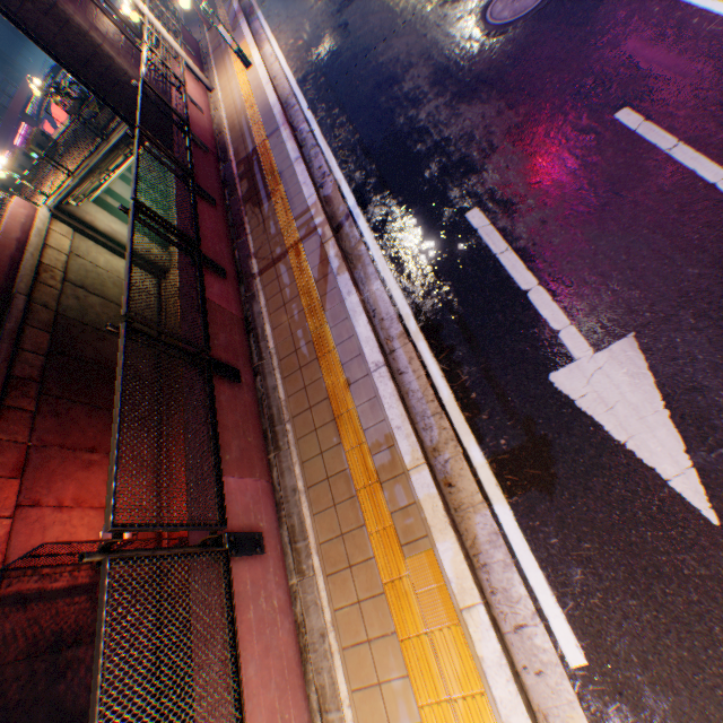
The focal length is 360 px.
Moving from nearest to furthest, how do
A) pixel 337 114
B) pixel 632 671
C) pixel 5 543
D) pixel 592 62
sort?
pixel 632 671 < pixel 592 62 < pixel 337 114 < pixel 5 543

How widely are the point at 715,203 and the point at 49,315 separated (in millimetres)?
19778

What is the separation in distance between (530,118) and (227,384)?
5927mm

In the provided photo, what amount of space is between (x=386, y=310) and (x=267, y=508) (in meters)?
3.18

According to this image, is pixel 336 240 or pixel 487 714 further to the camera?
pixel 336 240

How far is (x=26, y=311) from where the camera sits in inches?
554

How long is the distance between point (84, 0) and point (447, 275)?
15.1 meters

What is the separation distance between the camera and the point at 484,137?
18.6ft

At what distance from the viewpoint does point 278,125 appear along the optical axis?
28.7ft

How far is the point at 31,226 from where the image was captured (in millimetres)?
16375

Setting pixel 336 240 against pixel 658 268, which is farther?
pixel 336 240

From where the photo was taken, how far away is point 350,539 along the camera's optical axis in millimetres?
4188

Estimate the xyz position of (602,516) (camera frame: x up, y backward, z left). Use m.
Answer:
(-1.42, -3.31, -2.21)

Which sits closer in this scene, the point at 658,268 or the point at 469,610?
the point at 469,610

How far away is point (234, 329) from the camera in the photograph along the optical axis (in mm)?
6102

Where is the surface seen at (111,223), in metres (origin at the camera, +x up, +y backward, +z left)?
(7.45, -19.47, 13.48)

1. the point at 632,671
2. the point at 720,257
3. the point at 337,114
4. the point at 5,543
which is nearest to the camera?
the point at 632,671

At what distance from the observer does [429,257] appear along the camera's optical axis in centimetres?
535

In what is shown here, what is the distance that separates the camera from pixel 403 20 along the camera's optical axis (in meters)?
8.04

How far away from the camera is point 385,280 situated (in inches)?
221

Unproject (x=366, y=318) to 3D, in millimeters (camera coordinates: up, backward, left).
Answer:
(633, -5258, -74)

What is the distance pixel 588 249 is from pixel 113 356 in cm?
1853

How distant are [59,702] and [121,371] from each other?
40.2 feet
